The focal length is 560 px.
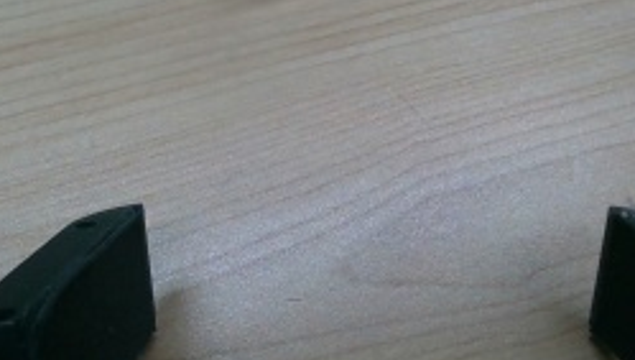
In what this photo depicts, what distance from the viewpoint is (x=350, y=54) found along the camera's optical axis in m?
0.135

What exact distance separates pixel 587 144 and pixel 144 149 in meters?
0.098

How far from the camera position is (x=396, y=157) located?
0.120 m

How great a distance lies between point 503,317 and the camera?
103 mm

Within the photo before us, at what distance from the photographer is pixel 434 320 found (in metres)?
0.102

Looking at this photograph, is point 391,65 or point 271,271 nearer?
point 271,271

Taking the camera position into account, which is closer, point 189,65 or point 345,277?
point 345,277

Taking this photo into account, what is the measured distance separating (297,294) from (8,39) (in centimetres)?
9.7

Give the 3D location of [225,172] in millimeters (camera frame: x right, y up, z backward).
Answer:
(-19, 2, -118)

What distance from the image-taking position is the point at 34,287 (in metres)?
0.064

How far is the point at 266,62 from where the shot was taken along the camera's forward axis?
0.438 feet

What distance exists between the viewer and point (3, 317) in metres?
0.060

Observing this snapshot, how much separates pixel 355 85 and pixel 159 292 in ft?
0.209

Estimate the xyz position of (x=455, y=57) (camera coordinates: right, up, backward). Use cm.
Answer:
(3.3, 2.9, -13.5)

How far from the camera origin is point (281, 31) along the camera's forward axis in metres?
0.139

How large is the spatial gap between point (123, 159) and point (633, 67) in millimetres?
121

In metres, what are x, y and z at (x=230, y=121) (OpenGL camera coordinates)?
(-0.019, 0.013, -0.125)

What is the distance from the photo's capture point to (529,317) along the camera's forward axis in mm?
103

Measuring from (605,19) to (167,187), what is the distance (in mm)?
116
